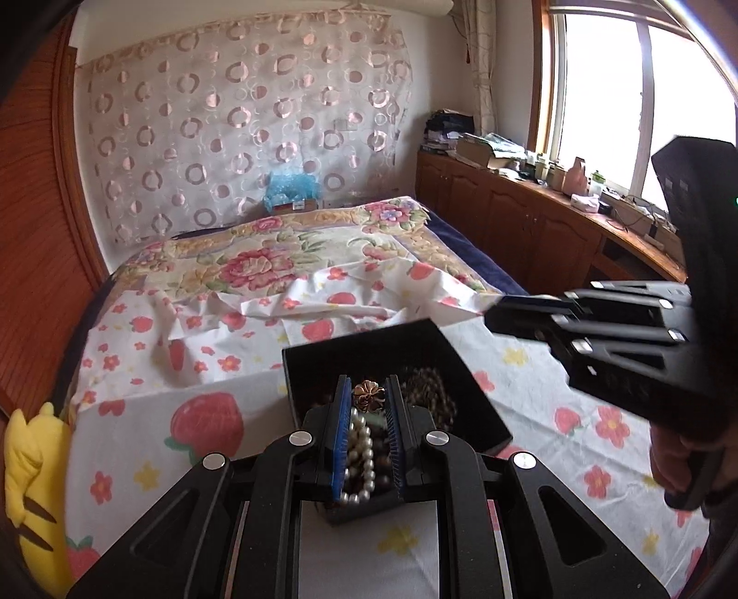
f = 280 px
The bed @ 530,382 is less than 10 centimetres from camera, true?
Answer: no
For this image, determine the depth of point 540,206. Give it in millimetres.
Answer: 1145 millimetres
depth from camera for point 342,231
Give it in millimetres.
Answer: 1138 millimetres
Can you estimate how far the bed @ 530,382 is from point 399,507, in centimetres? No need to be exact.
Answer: 18 centimetres
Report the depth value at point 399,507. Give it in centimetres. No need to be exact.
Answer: 17 centimetres
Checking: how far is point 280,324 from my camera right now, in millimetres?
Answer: 694 millimetres
